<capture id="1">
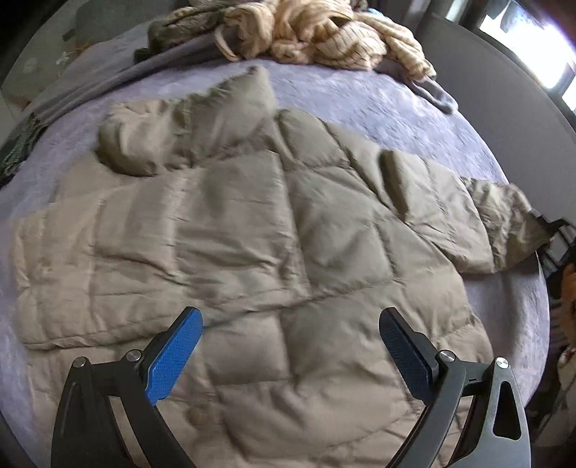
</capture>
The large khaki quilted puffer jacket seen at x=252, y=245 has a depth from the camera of 16.7 cm.
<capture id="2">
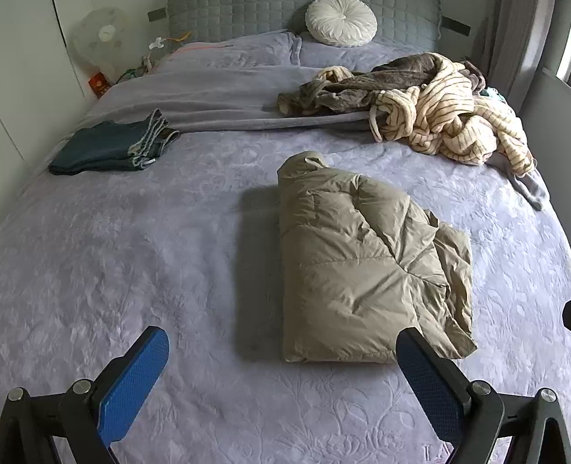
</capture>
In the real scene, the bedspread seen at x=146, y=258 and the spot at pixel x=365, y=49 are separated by 137.1 cm, point to point.
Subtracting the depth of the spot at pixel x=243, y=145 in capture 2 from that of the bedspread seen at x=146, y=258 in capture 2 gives -20.4 cm.
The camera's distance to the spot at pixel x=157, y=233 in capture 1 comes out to 15.0 cm.
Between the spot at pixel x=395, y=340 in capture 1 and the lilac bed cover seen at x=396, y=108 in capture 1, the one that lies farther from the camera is the lilac bed cover seen at x=396, y=108 in capture 1.
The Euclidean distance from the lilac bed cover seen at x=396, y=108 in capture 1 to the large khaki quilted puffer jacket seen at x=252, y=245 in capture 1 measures 39.2 cm.
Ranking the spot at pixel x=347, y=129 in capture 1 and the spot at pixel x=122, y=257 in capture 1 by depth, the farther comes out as the spot at pixel x=347, y=129 in capture 1.
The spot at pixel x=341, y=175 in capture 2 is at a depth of 44.0 cm.
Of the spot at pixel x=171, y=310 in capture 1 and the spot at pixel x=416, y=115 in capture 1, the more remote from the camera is the spot at pixel x=416, y=115 in capture 1.
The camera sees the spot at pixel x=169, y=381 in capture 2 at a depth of 34.8 cm.
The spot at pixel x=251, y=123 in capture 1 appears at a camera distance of 20.5 cm.
